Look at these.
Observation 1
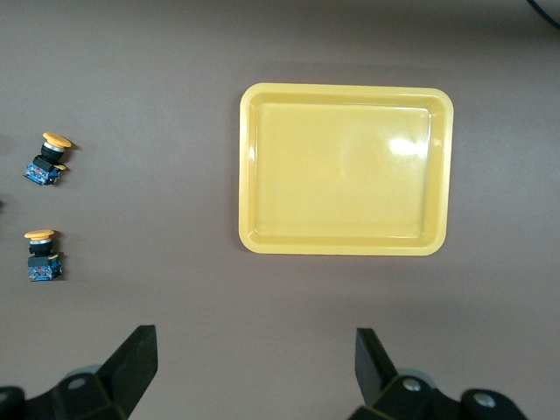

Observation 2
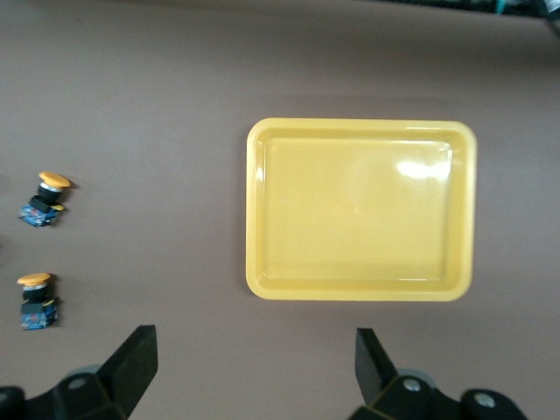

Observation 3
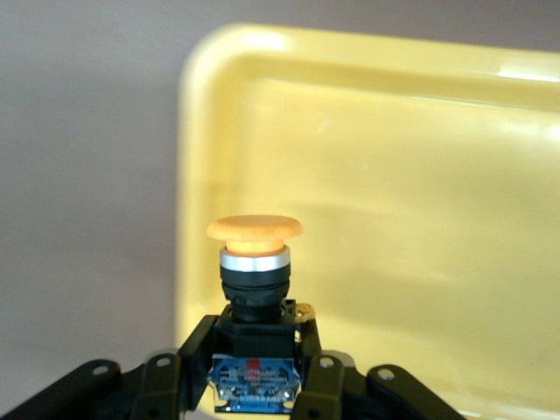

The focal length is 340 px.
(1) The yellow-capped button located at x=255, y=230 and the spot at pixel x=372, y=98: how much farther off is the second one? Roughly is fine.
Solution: By about 6 cm.
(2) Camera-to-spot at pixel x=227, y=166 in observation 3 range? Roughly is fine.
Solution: Its depth is about 22 cm.
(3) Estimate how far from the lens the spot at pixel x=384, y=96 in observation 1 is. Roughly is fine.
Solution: 53 cm, roughly.
